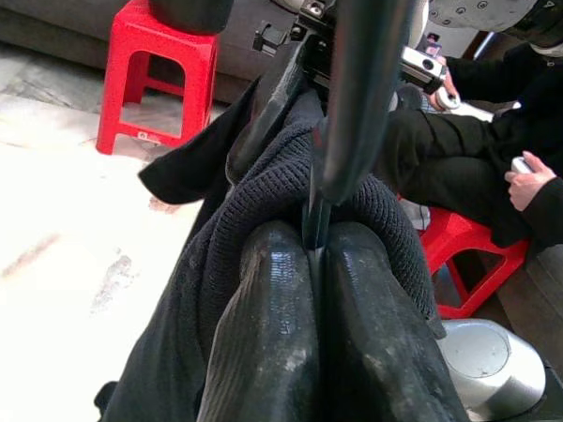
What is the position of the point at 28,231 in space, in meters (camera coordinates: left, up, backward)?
(0.636, -0.051, -0.951)

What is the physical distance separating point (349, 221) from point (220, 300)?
0.141ft

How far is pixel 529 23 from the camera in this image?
0.25 m

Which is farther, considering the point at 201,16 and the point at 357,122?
the point at 201,16

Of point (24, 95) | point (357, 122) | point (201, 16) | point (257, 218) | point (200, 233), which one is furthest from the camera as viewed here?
point (24, 95)

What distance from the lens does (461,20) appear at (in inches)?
9.39

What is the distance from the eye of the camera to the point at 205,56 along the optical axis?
102.5 centimetres

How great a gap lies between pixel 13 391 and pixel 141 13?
925 millimetres

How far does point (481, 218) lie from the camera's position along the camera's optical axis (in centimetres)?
91.8

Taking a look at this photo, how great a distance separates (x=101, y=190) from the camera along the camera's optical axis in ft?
3.63

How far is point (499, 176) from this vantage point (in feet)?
2.91

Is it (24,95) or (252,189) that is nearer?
(252,189)

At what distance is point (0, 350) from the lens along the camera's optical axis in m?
0.76

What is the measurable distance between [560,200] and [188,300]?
2.770 feet

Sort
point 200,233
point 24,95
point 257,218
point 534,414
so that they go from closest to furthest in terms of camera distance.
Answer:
point 257,218 → point 200,233 → point 534,414 → point 24,95

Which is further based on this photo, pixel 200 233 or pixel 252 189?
pixel 200 233

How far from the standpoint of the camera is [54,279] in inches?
35.03

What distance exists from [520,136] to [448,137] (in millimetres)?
160

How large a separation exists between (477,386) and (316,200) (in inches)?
11.70

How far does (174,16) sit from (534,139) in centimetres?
93.4

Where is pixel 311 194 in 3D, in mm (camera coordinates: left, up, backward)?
(-6, 3, -76)

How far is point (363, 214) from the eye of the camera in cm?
9.3

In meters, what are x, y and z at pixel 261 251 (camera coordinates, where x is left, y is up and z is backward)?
(0.004, -0.008, -0.078)
